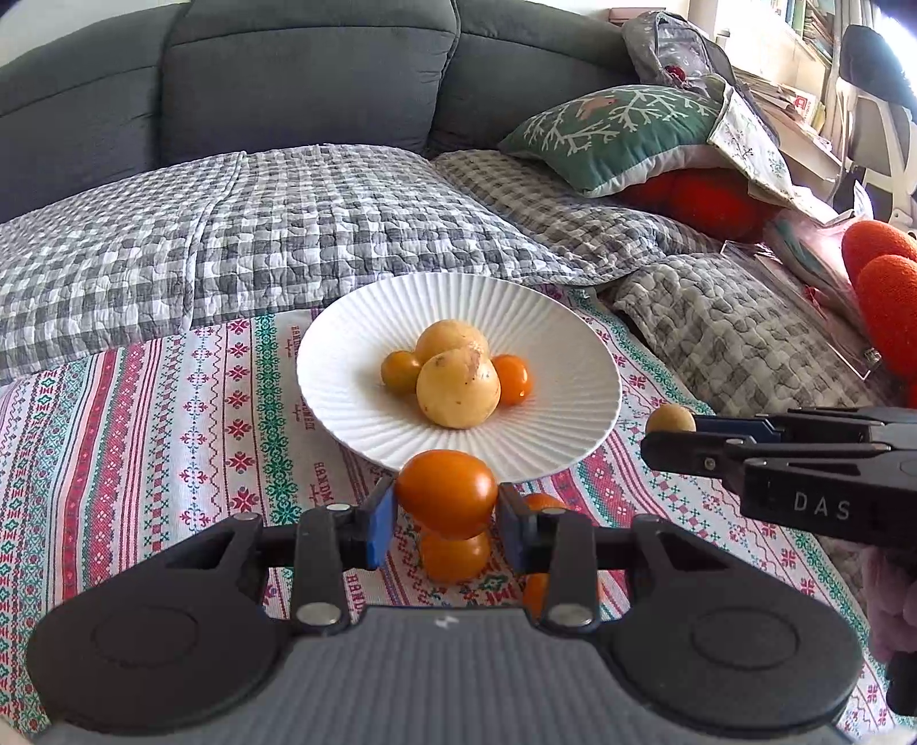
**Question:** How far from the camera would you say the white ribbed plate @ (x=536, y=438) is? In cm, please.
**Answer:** 24.8

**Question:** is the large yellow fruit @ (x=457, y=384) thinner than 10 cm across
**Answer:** Yes

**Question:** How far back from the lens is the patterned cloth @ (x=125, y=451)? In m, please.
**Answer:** 0.229

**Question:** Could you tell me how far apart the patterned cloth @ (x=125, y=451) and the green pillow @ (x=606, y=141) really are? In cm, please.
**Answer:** 60.3

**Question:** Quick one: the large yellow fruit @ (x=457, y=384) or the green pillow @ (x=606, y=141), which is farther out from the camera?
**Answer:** green pillow

